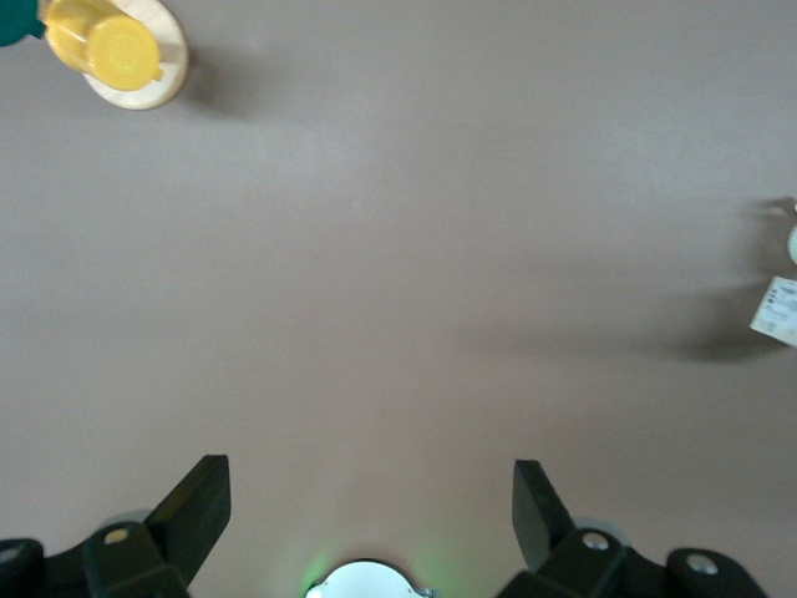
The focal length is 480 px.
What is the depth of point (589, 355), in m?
0.634
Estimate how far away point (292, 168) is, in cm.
59.8
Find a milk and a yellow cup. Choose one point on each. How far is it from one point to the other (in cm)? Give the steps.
Milk: pixel (775, 313), depth ≈ 57.6 cm
Yellow cup: pixel (105, 44), depth ≈ 42.4 cm
Gap across the image ≈ 75.2 cm
Depth gap = 57.6 - 42.4 = 15.2 cm
Total distance = √(gap across the image² + depth gap²) = √(75.2² + 15.2²) = 76.7 cm
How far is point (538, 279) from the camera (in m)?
0.615
